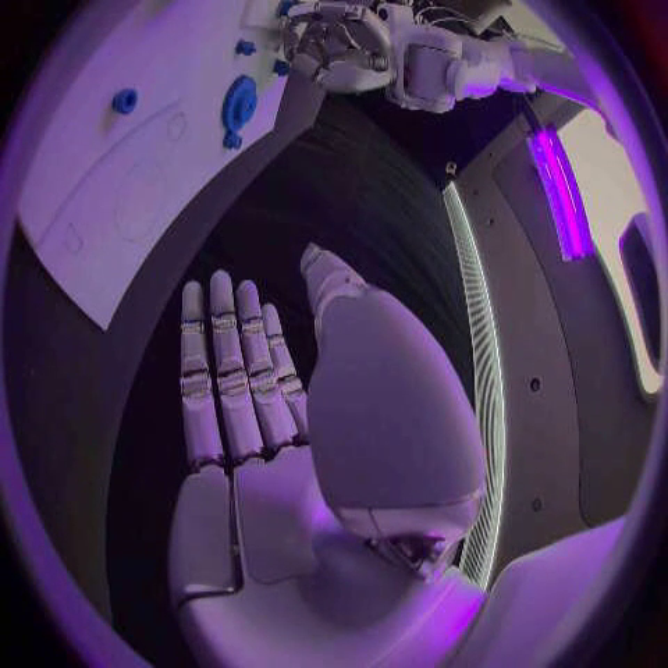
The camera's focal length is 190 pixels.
Input: What's the camera's distance to the spot at pixel (380, 180) (inches)?
Output: 48.9
Input: Estimate how far from the lens the spot at pixel (465, 336) is. I need it in inches.
Output: 46.9
Input: Can you estimate how far the spot at pixel (196, 164) is from the spot at pixel (272, 150) (inches)?
Output: 11.4
Input: How far off is the spot at pixel (210, 209) from whoever took this picture (inches)?
Output: 9.8
